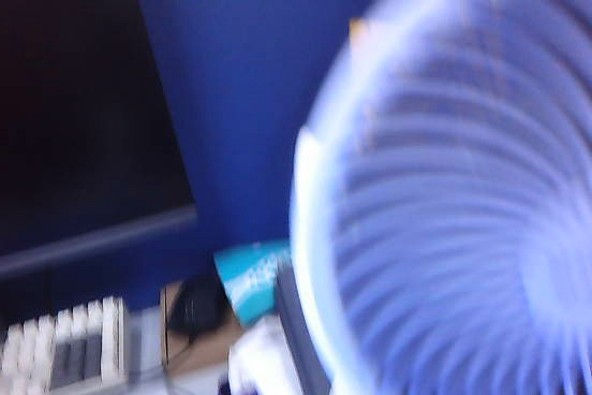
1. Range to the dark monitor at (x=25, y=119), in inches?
16.8 inches
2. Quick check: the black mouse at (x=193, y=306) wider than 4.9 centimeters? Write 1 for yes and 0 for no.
1
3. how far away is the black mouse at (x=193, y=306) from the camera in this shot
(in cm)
60.1 centimeters
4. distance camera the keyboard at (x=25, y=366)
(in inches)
23.0 inches
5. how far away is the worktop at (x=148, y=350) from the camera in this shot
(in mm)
601 millimeters
